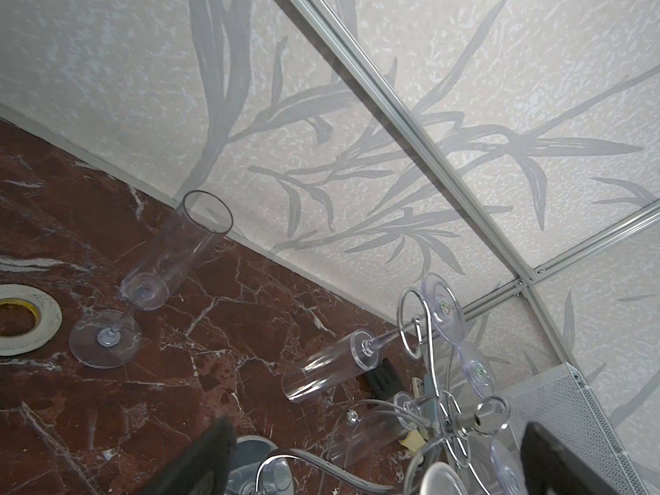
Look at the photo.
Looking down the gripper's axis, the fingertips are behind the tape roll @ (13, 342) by 7.5 inches.
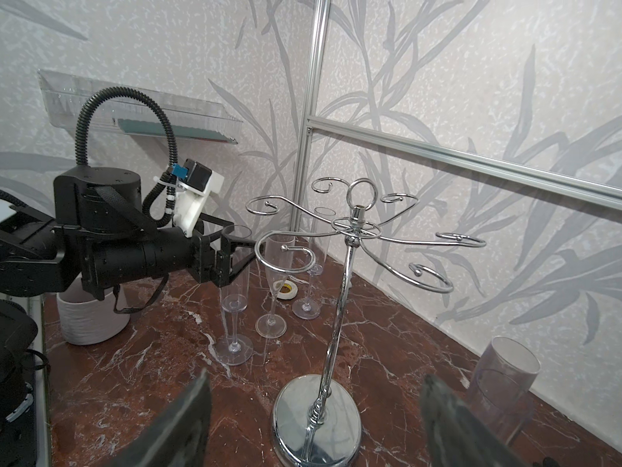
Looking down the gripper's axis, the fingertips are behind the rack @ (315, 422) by 7.0 inches.
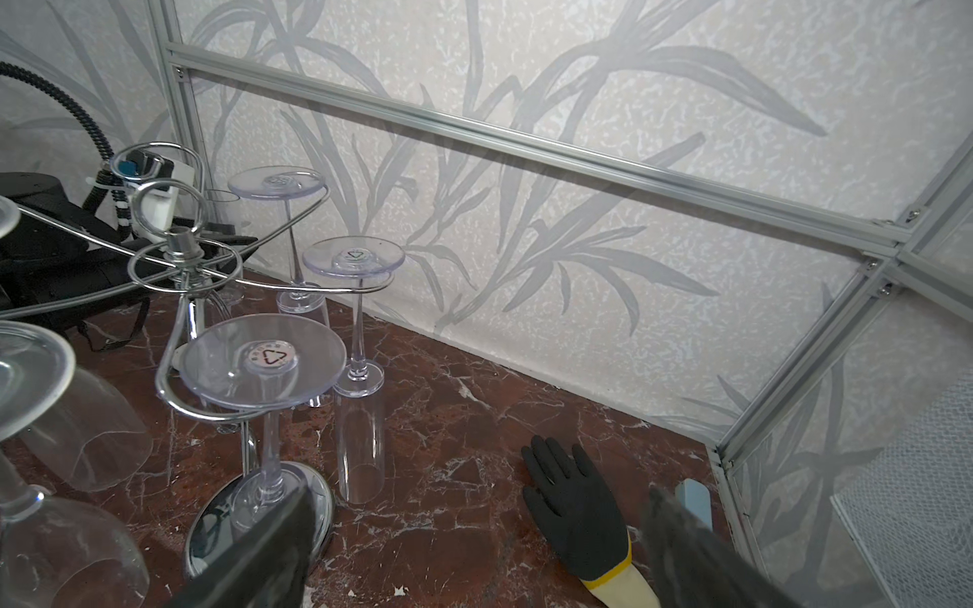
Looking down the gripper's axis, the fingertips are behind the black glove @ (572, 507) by 8.8 inches.
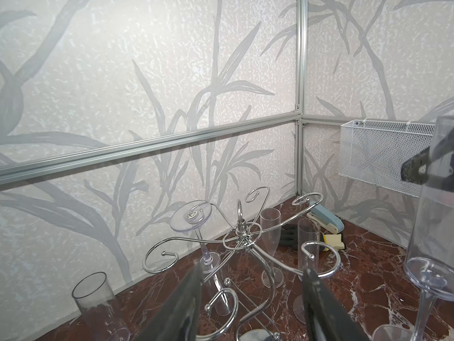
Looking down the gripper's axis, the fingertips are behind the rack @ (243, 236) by 5.3 inches.
